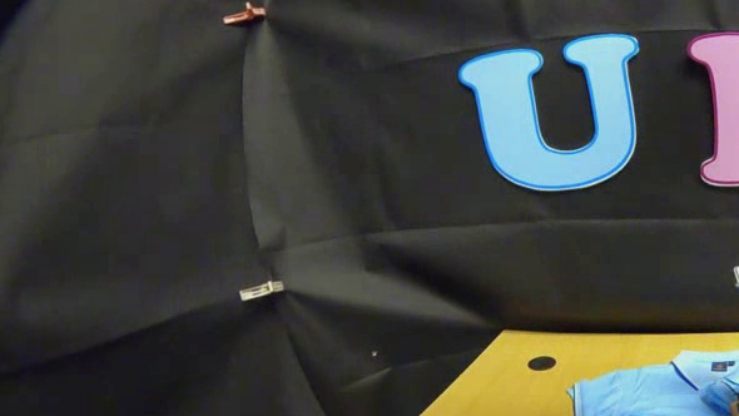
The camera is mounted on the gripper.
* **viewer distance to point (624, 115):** 20in
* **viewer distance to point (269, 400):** 30in
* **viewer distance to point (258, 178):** 33in
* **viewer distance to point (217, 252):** 30in
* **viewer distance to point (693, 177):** 18in
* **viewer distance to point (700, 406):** 14in
